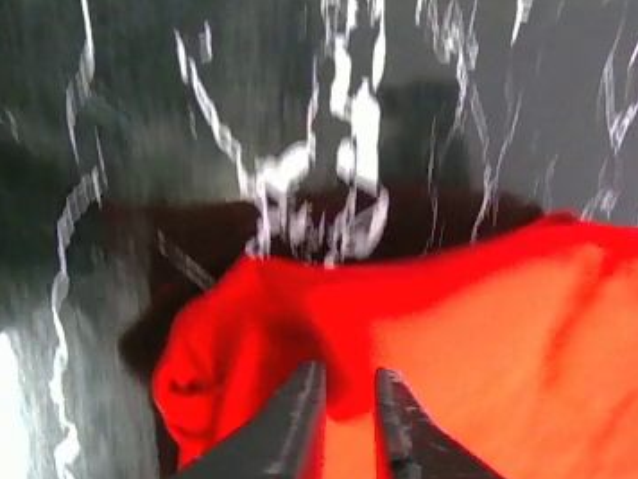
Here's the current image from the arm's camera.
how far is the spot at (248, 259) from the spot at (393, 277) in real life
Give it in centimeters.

4.0 cm

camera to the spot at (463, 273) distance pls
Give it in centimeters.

20.1 cm

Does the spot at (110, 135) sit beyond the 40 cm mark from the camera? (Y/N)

N

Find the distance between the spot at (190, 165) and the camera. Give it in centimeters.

19.2 cm

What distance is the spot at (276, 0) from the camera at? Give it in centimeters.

19.8 cm

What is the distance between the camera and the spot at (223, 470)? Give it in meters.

0.087 m

